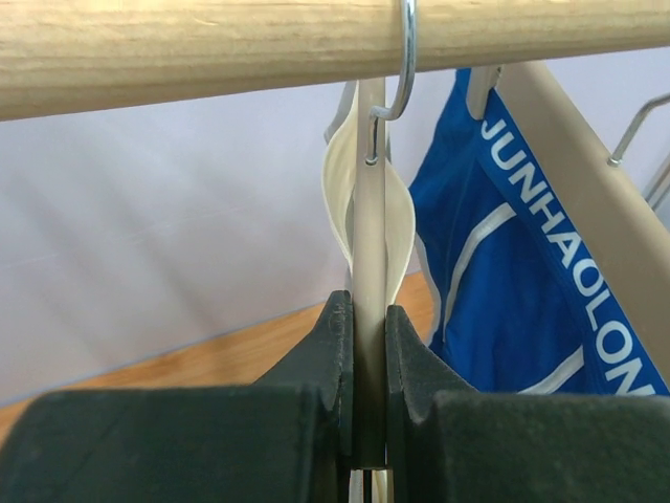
Determine whether pixel column 117, row 233 or pixel column 521, row 354 is closer to the camera. -> That would be pixel column 521, row 354.
need distance pixel column 207, row 276 to pixel column 528, row 350 -> Roughly 422 millimetres in a straight line.
Figure out whether pixel column 207, row 276 or pixel column 165, row 417 is nearer the camera. -> Pixel column 165, row 417 is closer.
Is pixel column 0, row 387 at a shallower depth than pixel column 498, row 233? -> No.
Estimate the camera's range to pixel column 528, row 350. -> 246 millimetres from the camera.
Measure pixel column 0, row 387 to pixel column 117, row 233, straight line. -> 290 millimetres or so.
